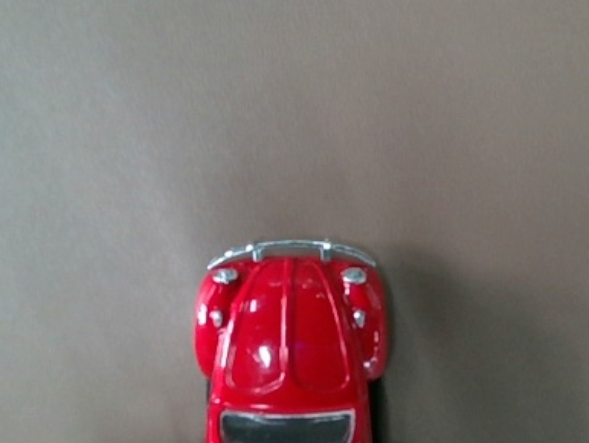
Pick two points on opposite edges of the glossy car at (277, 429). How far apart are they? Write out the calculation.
Physical size ≈ 3.6 cm
Opposite edges: (208, 429), (370, 429)
Size in the image = 370 - 208 = 162 px
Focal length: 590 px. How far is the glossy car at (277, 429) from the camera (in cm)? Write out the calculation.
Depth = focal length · physical size / size in the image = 590 · 3.6 / 162 = 13.1 cm
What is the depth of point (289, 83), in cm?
15.9
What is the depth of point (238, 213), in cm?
16.1
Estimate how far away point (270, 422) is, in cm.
12.8
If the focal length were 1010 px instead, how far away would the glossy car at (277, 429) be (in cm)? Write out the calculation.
Depth = focal length · physical size / size in the image = 1010 · 3.6 / 162 = 22.4 cm
